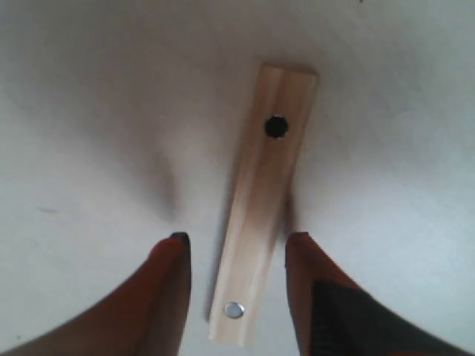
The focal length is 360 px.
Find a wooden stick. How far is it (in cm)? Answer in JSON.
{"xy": [284, 96], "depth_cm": 11.6}
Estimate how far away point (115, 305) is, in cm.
7.5
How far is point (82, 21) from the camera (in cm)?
12.1
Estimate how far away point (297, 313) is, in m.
0.103
